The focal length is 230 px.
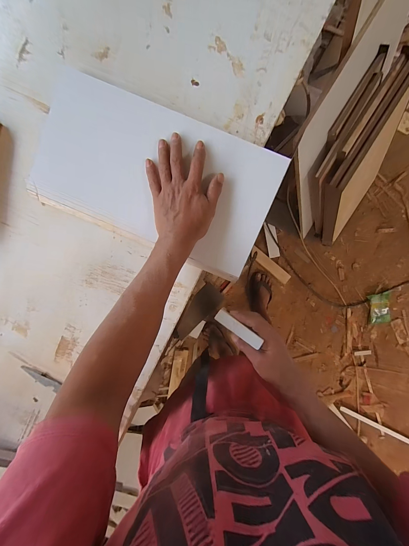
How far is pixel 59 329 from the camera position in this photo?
41.4 centimetres

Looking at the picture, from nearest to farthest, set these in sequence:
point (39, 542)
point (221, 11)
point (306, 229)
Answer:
point (39, 542)
point (221, 11)
point (306, 229)

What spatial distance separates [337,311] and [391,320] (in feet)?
0.923

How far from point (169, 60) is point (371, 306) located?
127.9 centimetres

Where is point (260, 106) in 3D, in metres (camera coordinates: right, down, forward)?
(0.088, -0.260, 0.361)

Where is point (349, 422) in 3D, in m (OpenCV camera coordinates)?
(0.768, 0.793, 1.219)

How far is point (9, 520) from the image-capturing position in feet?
0.459

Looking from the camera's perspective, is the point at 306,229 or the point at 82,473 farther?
the point at 306,229

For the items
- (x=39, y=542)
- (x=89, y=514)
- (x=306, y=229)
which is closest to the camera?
(x=39, y=542)

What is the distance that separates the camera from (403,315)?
1.169 m

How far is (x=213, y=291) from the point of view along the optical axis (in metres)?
1.168

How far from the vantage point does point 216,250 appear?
0.366 metres

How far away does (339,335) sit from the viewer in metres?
1.183

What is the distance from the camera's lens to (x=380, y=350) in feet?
3.920

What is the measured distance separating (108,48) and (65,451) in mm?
525

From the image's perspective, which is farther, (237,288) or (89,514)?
(237,288)

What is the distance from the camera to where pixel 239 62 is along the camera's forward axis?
0.355 meters

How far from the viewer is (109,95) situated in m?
0.360

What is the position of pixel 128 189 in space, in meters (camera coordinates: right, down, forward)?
(-0.124, -0.137, 0.377)

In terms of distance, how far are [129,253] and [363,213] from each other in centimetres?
117.4

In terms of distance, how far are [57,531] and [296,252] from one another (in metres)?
1.175

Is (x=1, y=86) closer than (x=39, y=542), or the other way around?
(x=39, y=542)

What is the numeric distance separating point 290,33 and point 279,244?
0.864m
